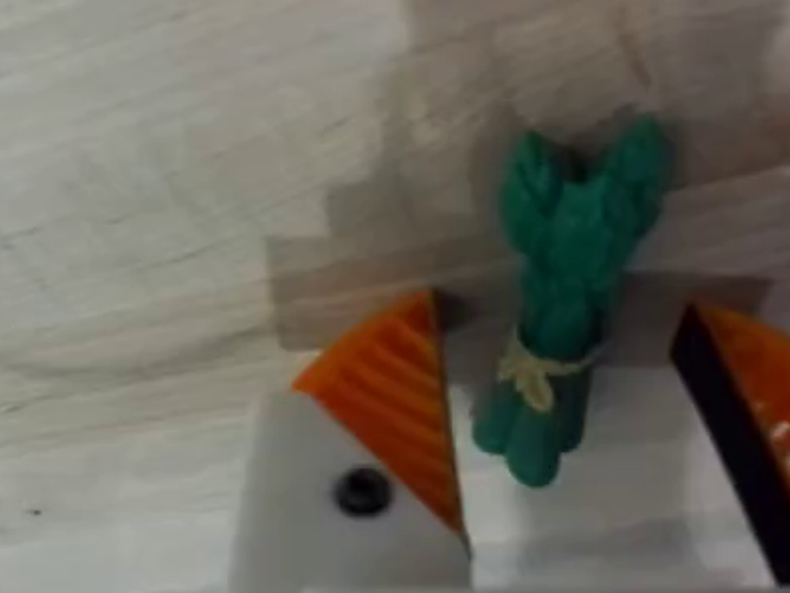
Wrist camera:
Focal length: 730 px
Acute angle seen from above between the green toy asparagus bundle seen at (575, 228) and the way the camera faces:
13°
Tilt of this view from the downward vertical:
30°
